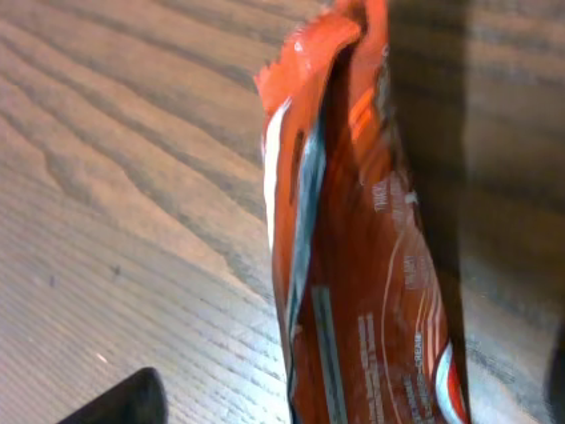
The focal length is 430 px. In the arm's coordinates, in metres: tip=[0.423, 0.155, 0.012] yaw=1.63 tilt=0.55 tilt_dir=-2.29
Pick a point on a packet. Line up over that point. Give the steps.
Packet: at (376, 399)
Spot straight below the gripper: (342, 397)
Offset right in the image ≈ 0.006 m
Offset up in the image ≈ -0.001 m
Image right, in the arm's axes = (cos(yaw), sin(yaw)) = (cos(1.63), sin(1.63)) = (-0.059, 0.998)
Image up, in the arm's axes = (-sin(yaw), cos(yaw)) = (-0.998, -0.059)
Move = offset right * image right + offset up * image up = 0.006 * (-0.059, 0.998) + (-0.001) * (-0.998, -0.059) = (0.001, 0.006) m
Target = tip + move = (0.423, 0.155) + (0.001, 0.006) = (0.424, 0.161) m
Length of the move = sqrt(0.001^2 + 0.006^2) = 0.006 m
Already lined up (within 0.02 m)? 0.006 < 0.02, so yes
